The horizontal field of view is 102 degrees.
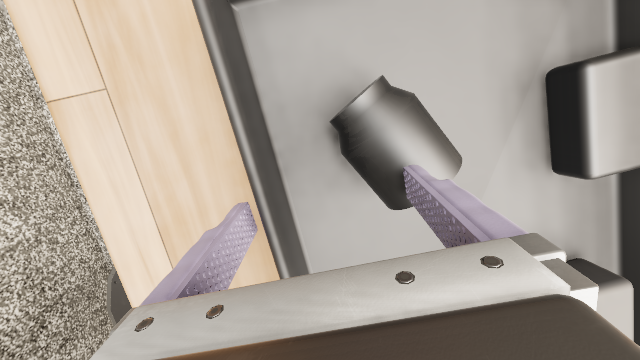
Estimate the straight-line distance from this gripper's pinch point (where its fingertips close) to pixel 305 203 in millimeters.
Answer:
67

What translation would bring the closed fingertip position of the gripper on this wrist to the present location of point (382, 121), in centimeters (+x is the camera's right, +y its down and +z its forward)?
(3.6, -5.3, -1.4)

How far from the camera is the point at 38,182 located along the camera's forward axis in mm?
877

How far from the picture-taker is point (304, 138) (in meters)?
0.237

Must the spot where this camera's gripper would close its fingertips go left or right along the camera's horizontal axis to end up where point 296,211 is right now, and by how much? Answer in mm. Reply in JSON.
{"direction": "left", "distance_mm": 28}

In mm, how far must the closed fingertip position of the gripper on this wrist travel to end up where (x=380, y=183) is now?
42

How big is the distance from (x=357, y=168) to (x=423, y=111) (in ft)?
0.200

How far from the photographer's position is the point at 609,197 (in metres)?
0.264

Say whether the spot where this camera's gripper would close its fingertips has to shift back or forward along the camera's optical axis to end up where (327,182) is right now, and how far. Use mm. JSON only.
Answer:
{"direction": "forward", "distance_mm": 61}

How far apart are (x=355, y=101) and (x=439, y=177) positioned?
78mm

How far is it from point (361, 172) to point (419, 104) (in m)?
0.063

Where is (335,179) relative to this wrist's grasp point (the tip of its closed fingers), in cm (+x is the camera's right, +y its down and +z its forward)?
(1.0, -1.5, 6.1)

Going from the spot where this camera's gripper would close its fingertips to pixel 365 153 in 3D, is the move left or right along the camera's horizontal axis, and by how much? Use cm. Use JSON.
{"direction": "right", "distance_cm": 2.7}

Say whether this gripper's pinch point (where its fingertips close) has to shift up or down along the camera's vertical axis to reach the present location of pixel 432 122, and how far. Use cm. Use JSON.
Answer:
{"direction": "up", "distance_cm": 5.5}

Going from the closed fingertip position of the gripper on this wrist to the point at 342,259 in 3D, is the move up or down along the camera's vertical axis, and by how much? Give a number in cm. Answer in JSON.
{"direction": "down", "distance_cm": 6.6}

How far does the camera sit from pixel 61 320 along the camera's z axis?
0.852 meters

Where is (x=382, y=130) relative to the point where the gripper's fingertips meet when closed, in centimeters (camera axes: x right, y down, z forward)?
(3.6, -4.7, -1.5)

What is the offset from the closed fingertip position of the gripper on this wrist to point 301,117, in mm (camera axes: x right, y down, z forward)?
(-22, -70, 49)

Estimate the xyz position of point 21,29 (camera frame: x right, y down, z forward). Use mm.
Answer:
(-249, -125, 216)

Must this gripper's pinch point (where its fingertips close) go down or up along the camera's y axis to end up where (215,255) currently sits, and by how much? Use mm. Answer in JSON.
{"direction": "down", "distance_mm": 23}
